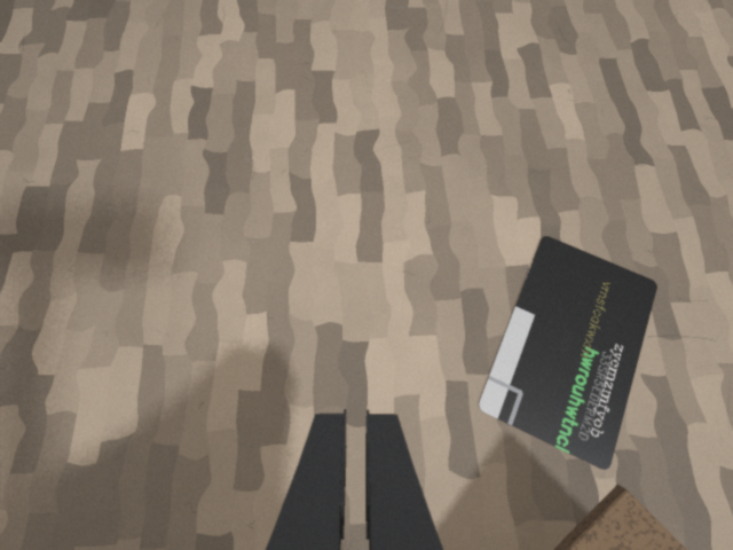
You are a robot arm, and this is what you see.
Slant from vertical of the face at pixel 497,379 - 90 degrees
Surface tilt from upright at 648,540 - 79 degrees
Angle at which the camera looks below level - 70 degrees
